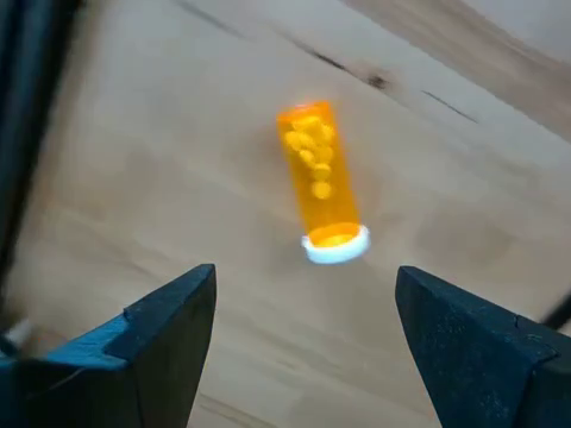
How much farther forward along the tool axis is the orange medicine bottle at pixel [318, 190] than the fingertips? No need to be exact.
0.06m
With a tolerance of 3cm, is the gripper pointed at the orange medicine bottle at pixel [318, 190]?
yes
